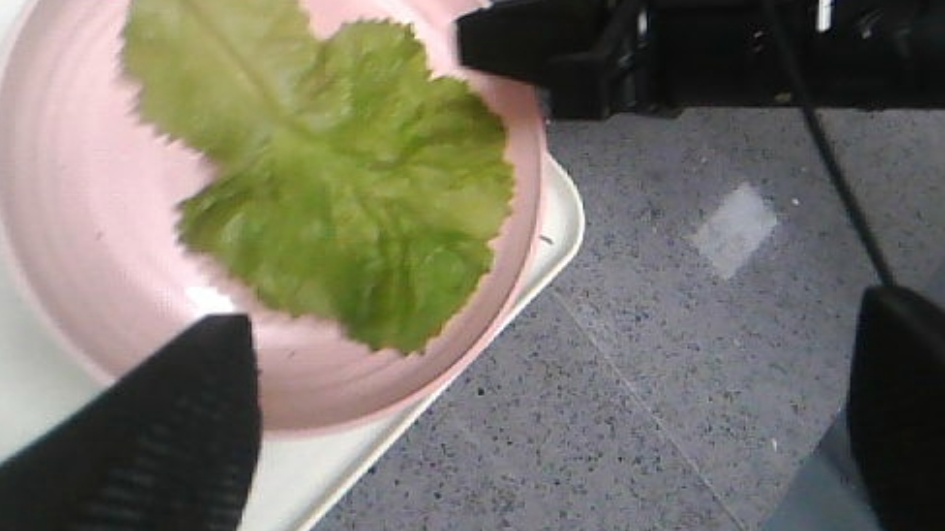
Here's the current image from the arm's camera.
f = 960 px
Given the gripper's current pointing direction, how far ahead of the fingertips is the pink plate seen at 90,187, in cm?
around 22.6 centimetres
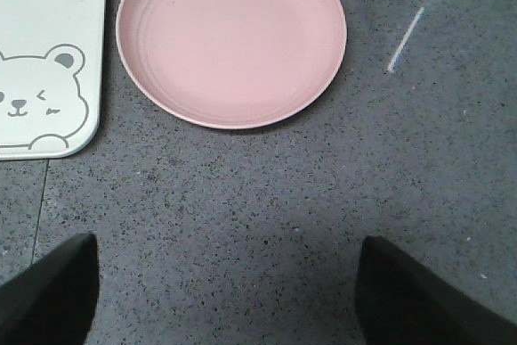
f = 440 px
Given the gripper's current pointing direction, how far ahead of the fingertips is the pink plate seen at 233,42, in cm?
around 30.9 centimetres
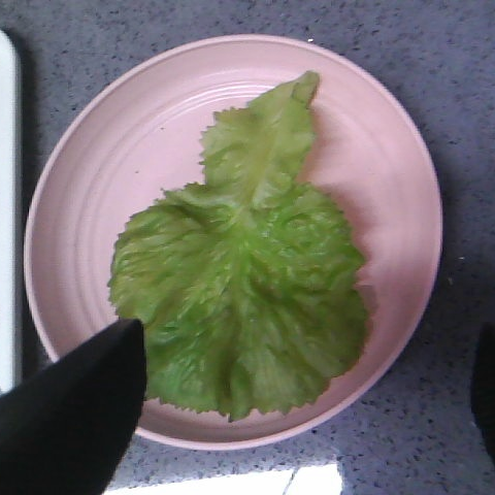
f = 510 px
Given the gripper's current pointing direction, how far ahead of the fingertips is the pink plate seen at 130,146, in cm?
around 17.4 centimetres
